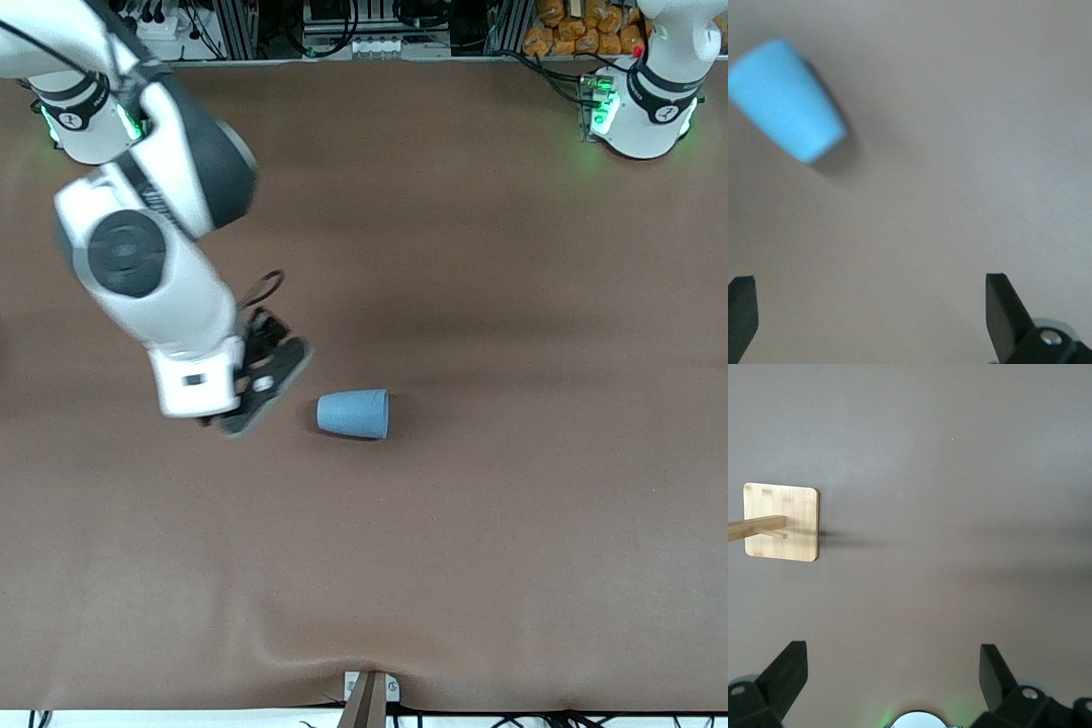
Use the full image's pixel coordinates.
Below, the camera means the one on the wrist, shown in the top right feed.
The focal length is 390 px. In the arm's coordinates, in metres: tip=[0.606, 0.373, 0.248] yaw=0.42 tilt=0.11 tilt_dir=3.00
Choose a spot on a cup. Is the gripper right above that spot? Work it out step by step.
Cup: pixel (782, 102)
Going straight down, the gripper lands at: (907, 181)
Error right in the picture ≈ -0.107 m
Error up in the picture ≈ 0.083 m
Picture right, in the arm's axes = (cos(yaw), sin(yaw)) = (cos(0.42), sin(0.42)) = (0.913, 0.408)
Picture up, in the arm's axes = (-sin(yaw), cos(yaw)) = (-0.408, 0.913)
Move = error right × picture right + error up × picture up = -0.107 × (0.913, 0.408) + 0.083 × (-0.408, 0.913) = (-0.132, 0.032) m
Goal = tip + move = (0.606, 0.373) + (-0.132, 0.032) = (0.474, 0.405) m
Distance to move = √((-0.132)² + 0.032²) = 0.136 m
Lined up (within 0.02 m)? 0.136 ≥ 0.02, so no
